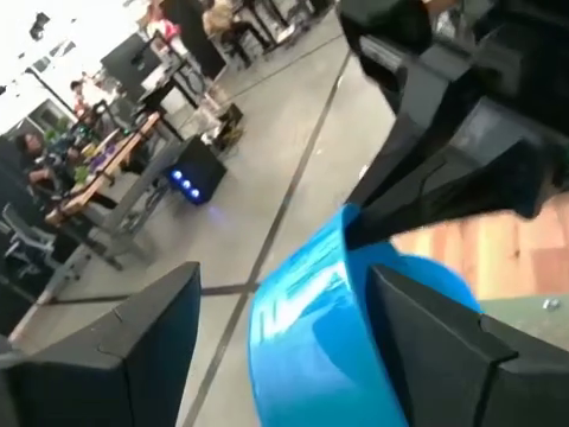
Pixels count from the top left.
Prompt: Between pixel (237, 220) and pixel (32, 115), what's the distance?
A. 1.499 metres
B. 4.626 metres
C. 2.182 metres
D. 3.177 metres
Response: D

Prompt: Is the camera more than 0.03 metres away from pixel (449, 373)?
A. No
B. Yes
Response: B

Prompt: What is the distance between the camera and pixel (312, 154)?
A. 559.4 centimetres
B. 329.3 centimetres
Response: B

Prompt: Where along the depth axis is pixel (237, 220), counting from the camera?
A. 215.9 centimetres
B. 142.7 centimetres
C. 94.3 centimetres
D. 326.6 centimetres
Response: D

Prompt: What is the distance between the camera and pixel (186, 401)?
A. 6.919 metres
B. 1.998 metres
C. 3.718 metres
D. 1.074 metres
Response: B

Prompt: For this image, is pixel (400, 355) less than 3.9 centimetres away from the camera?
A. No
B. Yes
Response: A

